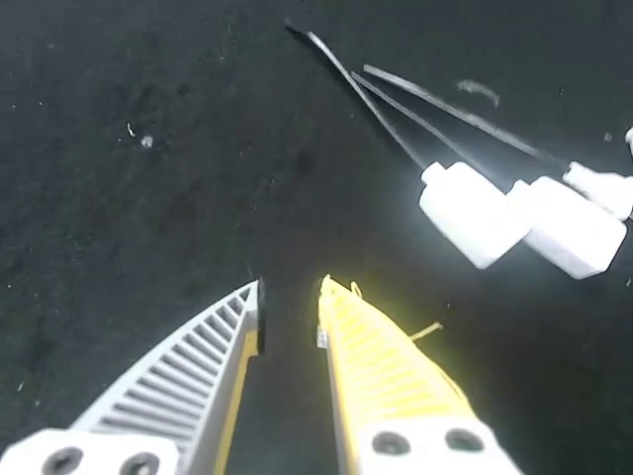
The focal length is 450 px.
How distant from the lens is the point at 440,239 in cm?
22.8

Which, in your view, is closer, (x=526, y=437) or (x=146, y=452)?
(x=146, y=452)

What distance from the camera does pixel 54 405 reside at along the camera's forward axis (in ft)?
0.631

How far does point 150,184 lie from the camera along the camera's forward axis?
0.228m

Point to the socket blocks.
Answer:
(470, 213)

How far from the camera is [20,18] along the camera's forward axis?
259mm

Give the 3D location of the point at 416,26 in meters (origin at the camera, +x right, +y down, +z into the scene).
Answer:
(0.068, -0.124, 0.275)

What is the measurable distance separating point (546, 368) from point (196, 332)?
0.177 m

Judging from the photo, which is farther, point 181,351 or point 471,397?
point 471,397

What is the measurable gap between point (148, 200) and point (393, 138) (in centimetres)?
13.3

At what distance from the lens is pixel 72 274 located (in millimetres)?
211

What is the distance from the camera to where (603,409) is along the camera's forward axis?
0.206m

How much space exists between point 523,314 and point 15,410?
233mm

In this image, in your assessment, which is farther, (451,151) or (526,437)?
(451,151)

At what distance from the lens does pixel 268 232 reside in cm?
22.4

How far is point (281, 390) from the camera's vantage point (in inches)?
7.88

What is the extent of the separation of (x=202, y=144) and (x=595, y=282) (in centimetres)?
21.2

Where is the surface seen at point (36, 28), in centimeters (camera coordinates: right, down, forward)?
(-15.4, -11.6, 25.7)
